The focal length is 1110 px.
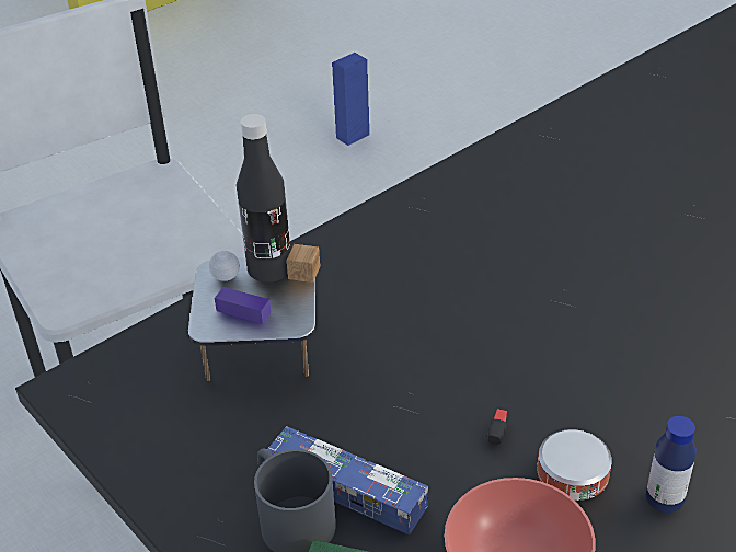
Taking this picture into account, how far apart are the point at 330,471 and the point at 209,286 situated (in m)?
0.36

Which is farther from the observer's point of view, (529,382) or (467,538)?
(529,382)

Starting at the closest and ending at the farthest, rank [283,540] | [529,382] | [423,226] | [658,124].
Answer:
[283,540], [529,382], [423,226], [658,124]

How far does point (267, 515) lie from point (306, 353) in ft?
0.90

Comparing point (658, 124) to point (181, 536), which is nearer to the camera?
point (181, 536)

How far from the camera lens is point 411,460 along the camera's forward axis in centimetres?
133.8

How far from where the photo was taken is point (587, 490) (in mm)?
1268

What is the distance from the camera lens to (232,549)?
1.25 m

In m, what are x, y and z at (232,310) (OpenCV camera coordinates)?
(-0.171, 0.044, 1.415)

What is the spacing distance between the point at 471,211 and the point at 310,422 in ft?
1.59

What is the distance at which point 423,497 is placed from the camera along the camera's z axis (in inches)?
49.51

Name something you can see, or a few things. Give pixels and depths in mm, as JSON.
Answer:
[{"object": "plug", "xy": [497, 427], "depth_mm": 1349}, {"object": "box", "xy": [364, 483], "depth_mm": 1264}, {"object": "ball", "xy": [223, 265], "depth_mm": 1446}, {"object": "cube", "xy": [303, 263], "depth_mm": 1446}]

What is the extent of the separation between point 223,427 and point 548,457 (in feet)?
1.32

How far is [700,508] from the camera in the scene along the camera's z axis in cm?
127.0

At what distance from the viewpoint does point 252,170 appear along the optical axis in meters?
1.37

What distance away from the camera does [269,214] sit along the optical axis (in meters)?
1.40

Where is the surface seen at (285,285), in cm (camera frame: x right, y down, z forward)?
(-10.8, 1.2, 146.4)

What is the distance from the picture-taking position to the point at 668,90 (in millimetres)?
1962
